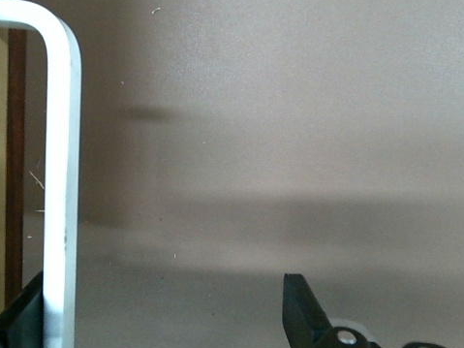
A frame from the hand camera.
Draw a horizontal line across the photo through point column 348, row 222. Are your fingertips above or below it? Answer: below
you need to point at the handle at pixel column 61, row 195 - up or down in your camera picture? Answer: up
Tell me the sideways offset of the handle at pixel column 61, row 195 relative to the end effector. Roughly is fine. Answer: 0.03 meters left
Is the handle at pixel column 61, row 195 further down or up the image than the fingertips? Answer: up
